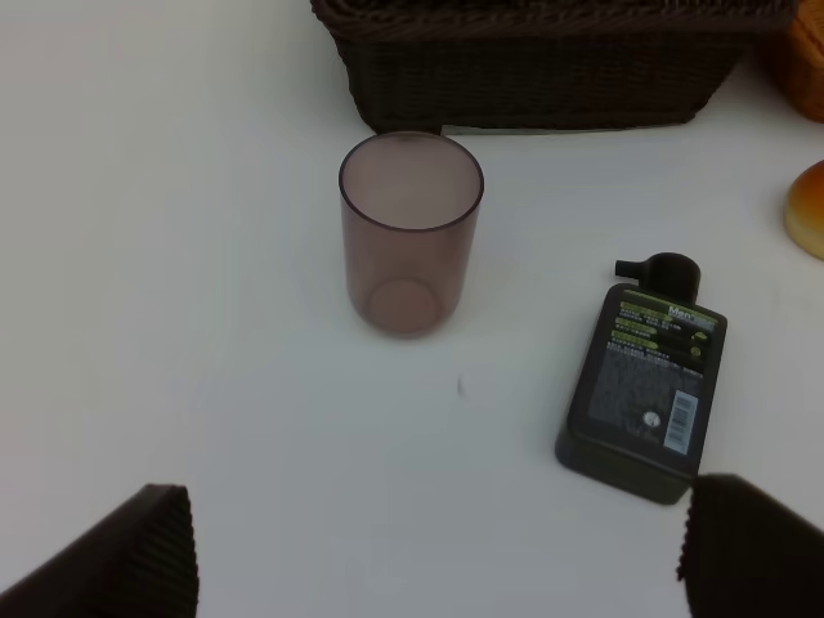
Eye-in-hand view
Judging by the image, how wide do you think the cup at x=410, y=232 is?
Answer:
6cm.
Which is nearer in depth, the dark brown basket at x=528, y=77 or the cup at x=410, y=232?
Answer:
The cup.
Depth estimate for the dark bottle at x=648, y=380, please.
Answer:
39cm.
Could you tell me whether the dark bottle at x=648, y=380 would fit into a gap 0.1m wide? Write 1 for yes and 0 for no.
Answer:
1
